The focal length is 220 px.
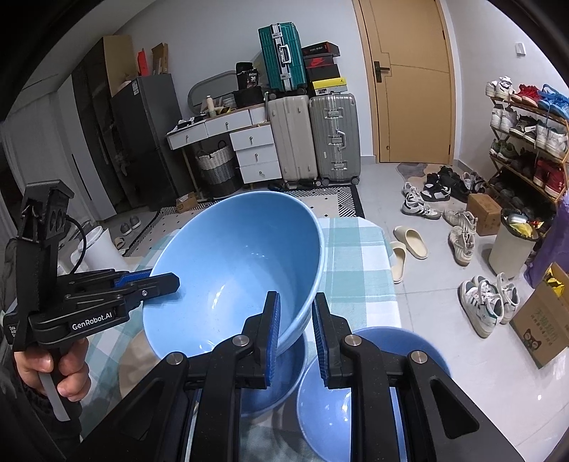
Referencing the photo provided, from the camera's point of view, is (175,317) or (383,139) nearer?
(175,317)

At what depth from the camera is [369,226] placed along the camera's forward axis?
1.879ft

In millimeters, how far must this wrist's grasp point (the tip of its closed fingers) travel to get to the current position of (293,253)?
71

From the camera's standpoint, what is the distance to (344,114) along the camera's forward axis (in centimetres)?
151.0

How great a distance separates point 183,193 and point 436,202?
2.534 metres

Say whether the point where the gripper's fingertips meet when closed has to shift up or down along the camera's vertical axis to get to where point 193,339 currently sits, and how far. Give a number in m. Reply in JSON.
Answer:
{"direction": "down", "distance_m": 0.049}

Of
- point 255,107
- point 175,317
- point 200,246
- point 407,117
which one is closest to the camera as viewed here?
point 175,317

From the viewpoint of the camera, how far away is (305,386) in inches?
8.41

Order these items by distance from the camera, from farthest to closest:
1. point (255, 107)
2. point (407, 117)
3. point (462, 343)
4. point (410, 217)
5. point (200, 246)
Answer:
point (407, 117) > point (255, 107) > point (410, 217) > point (462, 343) > point (200, 246)

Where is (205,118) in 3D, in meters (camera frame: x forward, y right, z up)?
(1.703, -0.856, 1.198)

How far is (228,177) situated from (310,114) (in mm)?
1036

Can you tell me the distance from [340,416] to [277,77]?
6.671 ft

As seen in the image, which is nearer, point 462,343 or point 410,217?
point 462,343

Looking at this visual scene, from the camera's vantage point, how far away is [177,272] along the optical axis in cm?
19.8

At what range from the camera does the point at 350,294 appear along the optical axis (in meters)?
0.416

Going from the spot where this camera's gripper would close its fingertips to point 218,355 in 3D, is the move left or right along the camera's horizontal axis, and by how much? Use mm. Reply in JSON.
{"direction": "left", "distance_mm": 29}

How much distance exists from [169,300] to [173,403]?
15.7cm

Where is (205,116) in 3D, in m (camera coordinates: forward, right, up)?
(1.713, -0.871, 1.238)

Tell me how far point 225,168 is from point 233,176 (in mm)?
140

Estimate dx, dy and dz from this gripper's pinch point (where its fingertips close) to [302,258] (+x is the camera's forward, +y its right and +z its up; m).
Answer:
(0.053, 0.004, 0.024)

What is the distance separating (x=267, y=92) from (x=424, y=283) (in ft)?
6.083

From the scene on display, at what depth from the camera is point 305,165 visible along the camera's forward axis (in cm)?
187.2

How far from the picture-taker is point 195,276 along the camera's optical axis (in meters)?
0.209

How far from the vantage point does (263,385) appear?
0.215 ft

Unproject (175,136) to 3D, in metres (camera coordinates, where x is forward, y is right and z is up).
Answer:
(1.741, -1.201, 1.076)

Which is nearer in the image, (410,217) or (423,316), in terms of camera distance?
(423,316)

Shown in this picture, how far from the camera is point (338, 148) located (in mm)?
1704
